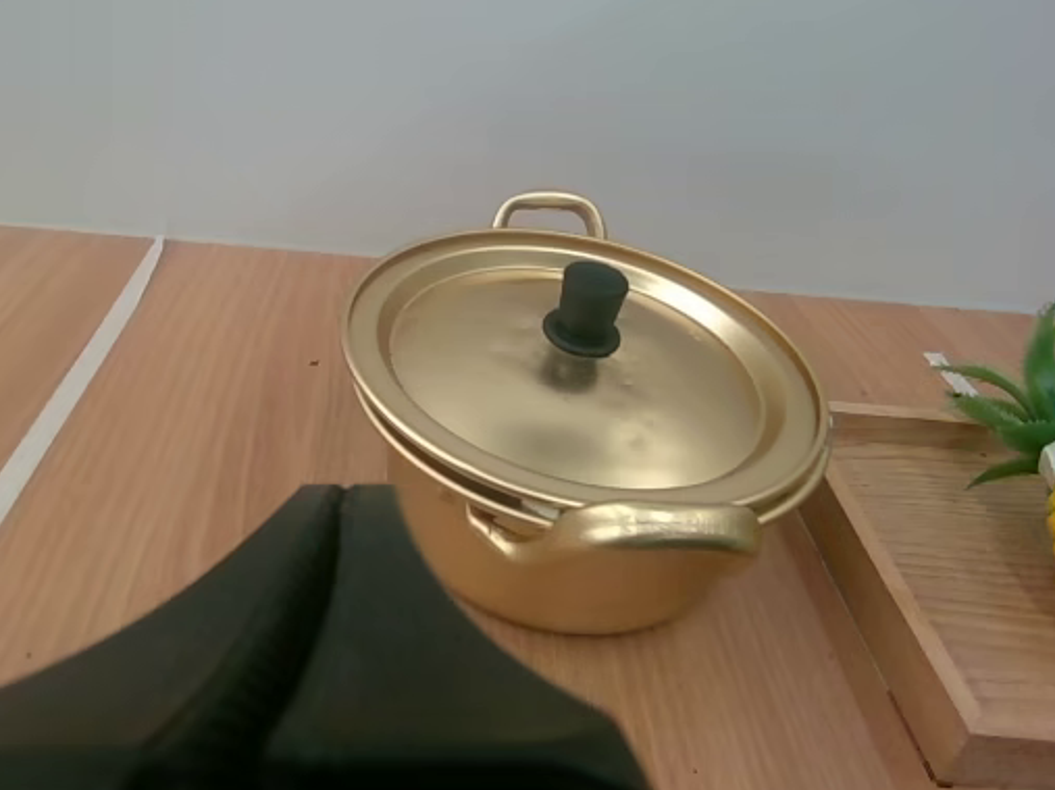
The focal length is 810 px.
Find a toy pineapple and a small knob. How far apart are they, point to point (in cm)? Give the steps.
Toy pineapple: pixel (1037, 420), depth ≈ 31.9 cm
Small knob: pixel (579, 327), depth ≈ 27.9 cm
Gap in the image plane ≈ 19.4 cm
Depth gap = 31.9 - 27.9 = 4.0 cm
Total distance = √(gap in the image plane² + depth gap²) = √(19.4² + 4.0²) = 19.8 cm
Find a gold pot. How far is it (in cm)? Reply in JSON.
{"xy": [598, 423], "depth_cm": 25.5}
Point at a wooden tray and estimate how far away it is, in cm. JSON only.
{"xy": [964, 603], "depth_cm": 29.0}
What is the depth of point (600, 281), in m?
0.274
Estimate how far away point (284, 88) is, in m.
0.448
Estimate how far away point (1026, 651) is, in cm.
27.4
